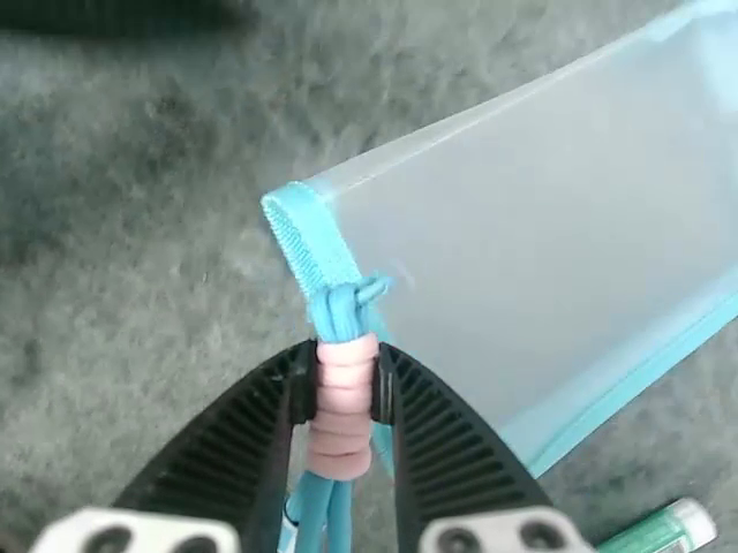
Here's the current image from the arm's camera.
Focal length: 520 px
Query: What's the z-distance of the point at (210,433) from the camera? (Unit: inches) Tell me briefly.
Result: 3.7 in from the camera.
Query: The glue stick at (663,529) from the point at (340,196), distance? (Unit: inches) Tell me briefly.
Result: Roughly 8.2 in in a straight line.
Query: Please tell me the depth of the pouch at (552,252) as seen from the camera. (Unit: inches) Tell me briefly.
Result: 9.0 in, roughly.
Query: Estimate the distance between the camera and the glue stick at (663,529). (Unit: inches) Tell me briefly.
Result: Approximately 9.3 in.
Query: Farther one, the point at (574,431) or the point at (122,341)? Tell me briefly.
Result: the point at (574,431)
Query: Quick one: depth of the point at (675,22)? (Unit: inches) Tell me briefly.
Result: The camera is 9.2 in from the point at (675,22).
